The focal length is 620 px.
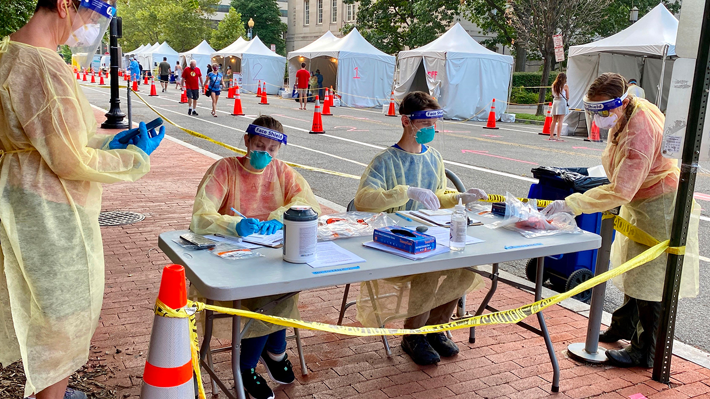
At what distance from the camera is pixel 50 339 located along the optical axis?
104 inches

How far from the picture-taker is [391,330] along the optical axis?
2.82 meters

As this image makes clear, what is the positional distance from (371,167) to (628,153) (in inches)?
62.3

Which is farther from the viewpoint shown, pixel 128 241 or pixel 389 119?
pixel 389 119

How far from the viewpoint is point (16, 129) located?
8.20 feet

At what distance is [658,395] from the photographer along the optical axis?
3.60 meters

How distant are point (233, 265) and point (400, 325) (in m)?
1.83

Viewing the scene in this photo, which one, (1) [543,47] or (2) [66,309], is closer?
(2) [66,309]

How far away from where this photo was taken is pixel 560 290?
5.31 meters

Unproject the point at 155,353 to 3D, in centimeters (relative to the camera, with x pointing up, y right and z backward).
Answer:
(-55, -71, -220)

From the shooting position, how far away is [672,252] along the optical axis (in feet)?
11.9

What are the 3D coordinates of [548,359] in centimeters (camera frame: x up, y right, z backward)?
(-103, 125, -402)

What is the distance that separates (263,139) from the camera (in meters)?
3.57

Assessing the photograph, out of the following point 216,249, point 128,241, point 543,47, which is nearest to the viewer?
point 216,249

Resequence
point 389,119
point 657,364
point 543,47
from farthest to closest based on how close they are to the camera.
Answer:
point 543,47
point 389,119
point 657,364

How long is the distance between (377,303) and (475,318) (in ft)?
3.04

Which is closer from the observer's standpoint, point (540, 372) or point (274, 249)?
point (274, 249)

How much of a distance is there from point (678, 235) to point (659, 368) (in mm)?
810

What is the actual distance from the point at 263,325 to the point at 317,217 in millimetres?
800

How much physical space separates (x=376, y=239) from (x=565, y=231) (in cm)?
122

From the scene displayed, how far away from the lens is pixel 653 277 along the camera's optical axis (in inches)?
151

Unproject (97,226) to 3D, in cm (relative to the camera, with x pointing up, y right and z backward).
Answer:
(-12, -115, -275)

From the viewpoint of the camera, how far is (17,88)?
8.09 feet
